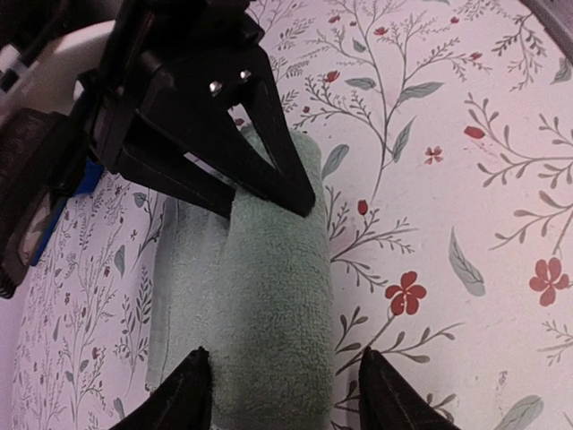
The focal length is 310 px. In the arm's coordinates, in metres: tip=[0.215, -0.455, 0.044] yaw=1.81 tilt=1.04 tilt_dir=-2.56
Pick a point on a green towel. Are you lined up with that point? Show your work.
Green towel: at (243, 288)
Where the gripper would land if it went straight down: (285, 365)
Offset right in the image ≈ -0.012 m
Offset up in the image ≈ 0.027 m
Image right, in the arm's axes = (cos(yaw), sin(yaw)) = (cos(1.81), sin(1.81)) = (-0.237, 0.972)
Image up, in the arm's axes = (-sin(yaw), cos(yaw)) = (-0.972, -0.237)
Move = offset right × image right + offset up × image up = -0.012 × (-0.237, 0.972) + 0.027 × (-0.972, -0.237) = (-0.023, -0.018) m
Target = tip + move = (0.215, -0.455) + (-0.023, -0.018) = (0.192, -0.473) m
Length of the move = √((-0.023)² + (-0.018)²) = 0.029 m
Lined up (within 0.02 m)? 0.029 ≥ 0.02, so no
